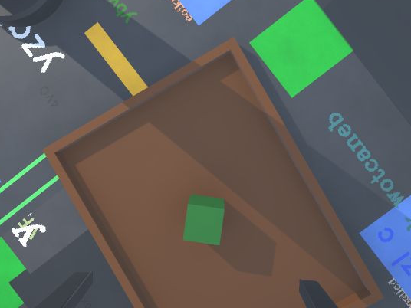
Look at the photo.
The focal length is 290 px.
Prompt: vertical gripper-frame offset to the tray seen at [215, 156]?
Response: 38 mm up

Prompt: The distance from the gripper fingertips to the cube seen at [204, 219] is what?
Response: about 96 mm

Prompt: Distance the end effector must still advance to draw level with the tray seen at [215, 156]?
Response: about 125 mm

